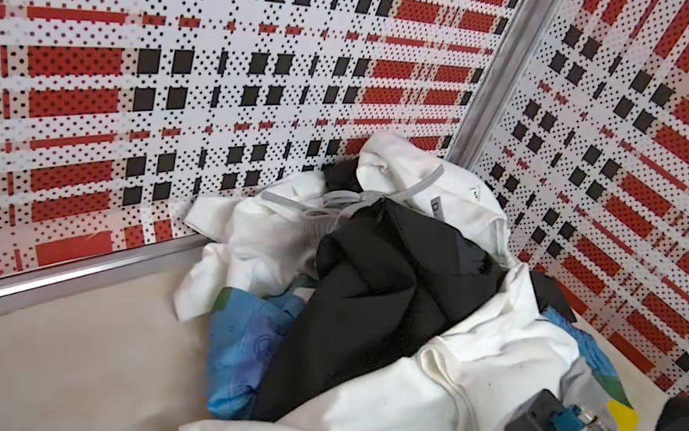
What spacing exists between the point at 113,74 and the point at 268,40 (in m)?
0.148

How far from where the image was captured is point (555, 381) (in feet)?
1.348

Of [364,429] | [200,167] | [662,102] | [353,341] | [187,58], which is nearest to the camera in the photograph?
[364,429]

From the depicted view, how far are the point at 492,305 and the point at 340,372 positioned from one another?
0.484ft

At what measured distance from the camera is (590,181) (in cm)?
72.6

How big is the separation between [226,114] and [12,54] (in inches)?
7.71

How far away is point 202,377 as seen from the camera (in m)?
0.441

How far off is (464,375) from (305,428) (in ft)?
0.408

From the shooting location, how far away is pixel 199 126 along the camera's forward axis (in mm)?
544

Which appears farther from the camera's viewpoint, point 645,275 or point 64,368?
point 645,275

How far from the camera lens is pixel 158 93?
491 mm

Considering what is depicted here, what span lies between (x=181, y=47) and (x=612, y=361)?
1.983 feet

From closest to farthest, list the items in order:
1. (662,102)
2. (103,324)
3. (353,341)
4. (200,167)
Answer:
(353,341) < (103,324) < (200,167) < (662,102)

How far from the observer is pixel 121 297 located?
18.80 inches

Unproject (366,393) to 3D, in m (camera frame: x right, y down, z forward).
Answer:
(0.016, 0.115, 0.349)

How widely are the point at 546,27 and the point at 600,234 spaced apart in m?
0.278

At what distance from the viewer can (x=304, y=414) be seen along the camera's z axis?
34.5cm

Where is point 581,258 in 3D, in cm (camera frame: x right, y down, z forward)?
(34.9, 6.1, 74.9)

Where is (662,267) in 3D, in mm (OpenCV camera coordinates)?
(425, 67, 671)

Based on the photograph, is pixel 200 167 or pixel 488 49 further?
pixel 488 49

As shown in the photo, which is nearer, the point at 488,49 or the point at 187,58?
the point at 187,58

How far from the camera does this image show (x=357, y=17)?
58.2 centimetres

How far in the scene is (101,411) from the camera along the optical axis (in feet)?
1.285
